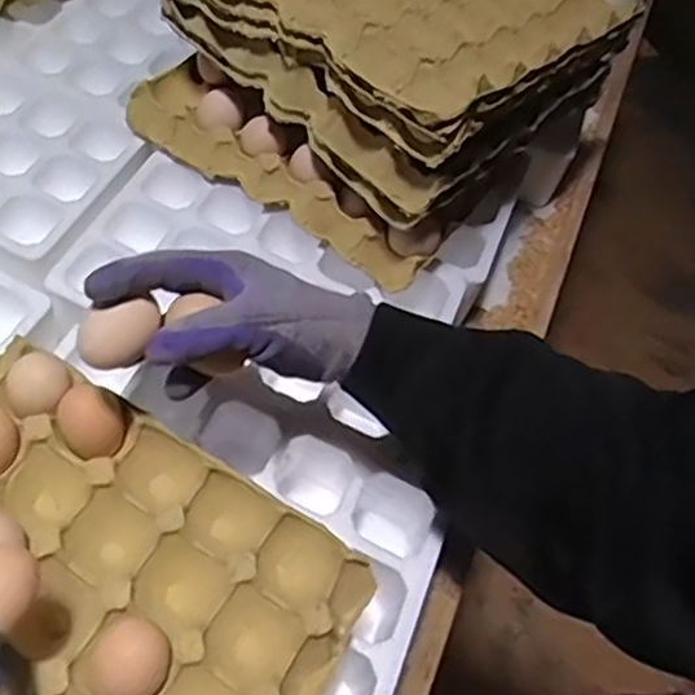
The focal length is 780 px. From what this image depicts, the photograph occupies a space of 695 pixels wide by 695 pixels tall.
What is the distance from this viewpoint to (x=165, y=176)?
2.200 ft

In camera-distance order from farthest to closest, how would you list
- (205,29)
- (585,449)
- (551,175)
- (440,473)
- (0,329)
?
(551,175)
(205,29)
(0,329)
(440,473)
(585,449)

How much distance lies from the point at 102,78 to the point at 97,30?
0.08 meters

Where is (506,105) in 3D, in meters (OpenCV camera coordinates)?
(0.114, -0.174, 0.563)

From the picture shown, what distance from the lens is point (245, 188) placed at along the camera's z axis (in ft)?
2.17

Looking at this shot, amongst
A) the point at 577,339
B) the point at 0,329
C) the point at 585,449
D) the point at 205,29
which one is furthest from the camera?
the point at 577,339

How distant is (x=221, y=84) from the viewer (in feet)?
2.19

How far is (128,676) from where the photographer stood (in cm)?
41.4

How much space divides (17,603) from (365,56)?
0.40m

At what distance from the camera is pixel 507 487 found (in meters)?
0.43

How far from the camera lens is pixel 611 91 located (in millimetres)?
1034

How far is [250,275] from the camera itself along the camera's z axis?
0.43m

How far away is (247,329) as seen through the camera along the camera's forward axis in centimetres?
40.0

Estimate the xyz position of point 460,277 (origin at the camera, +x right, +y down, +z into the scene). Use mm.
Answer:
(94, -60, 674)

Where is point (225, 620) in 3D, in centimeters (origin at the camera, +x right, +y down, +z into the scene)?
(-7.1, 15.7, 46.8)

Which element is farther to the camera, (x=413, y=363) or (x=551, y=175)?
(x=551, y=175)

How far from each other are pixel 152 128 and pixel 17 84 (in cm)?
16.0

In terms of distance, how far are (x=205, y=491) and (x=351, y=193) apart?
260 mm

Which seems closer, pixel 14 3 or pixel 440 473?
pixel 440 473

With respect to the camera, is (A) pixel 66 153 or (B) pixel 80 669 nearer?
(B) pixel 80 669

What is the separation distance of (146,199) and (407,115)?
25.0 cm

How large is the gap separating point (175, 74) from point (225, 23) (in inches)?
4.83

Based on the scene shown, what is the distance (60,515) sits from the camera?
0.49 meters
